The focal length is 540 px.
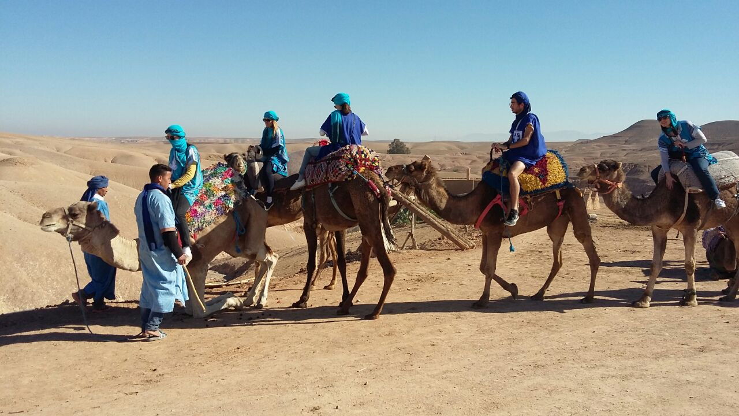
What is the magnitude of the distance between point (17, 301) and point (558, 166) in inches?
413

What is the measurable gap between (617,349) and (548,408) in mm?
1911

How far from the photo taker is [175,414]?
459cm

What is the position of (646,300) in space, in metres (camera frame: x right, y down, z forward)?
(4.01, 1.34, 7.82)

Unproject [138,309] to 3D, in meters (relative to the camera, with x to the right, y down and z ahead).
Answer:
(-3.54, 1.55, 8.27)

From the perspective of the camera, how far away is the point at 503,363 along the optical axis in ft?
18.5

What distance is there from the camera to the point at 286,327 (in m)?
7.22

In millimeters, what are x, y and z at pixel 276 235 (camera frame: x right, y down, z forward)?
(-3937, 1158, 22812)

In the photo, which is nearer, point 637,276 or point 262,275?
point 262,275

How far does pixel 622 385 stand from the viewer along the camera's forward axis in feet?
16.5

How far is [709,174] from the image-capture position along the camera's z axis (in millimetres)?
7730

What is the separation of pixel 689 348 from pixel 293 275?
25.1 feet

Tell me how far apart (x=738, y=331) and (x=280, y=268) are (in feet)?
33.9

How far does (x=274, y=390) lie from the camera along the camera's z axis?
5074 mm

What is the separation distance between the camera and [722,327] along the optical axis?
6.78 metres

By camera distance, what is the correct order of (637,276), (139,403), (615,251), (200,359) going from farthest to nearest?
(615,251) → (637,276) → (200,359) → (139,403)

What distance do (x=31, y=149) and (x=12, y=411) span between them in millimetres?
47061

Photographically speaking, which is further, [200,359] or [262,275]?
[262,275]

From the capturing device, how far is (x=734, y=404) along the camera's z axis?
15.2 ft

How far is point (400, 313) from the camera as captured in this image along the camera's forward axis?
7.77 m

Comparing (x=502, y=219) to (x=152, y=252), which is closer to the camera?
(x=152, y=252)

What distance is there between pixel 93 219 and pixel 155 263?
3.15 ft

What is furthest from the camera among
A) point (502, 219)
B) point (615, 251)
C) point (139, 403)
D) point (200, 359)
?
point (615, 251)
